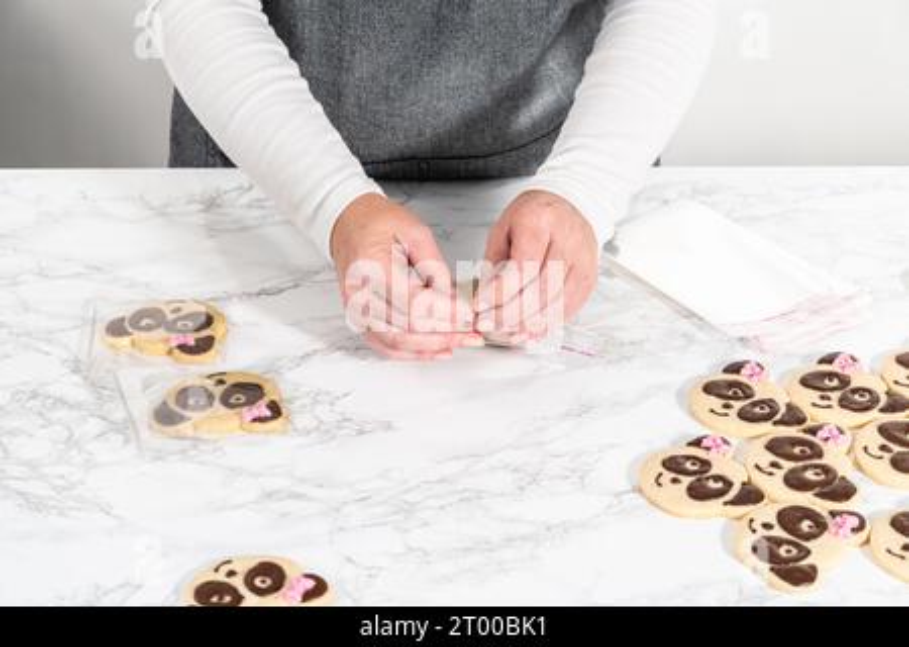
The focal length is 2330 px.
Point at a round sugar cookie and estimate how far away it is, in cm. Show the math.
Location: (255, 585)
Opposite edges: (186, 585), (330, 587)
Span in pixels = √((330 - 186)² + (587 - 585)²) = 144 px
Physical span ≈ 8.5 cm
Depth = focal length · physical span / span in pixels = 2330 · 8.5 / 144 = 137.5 cm
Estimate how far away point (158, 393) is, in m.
1.55
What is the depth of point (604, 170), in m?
1.65
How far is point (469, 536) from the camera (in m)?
1.42
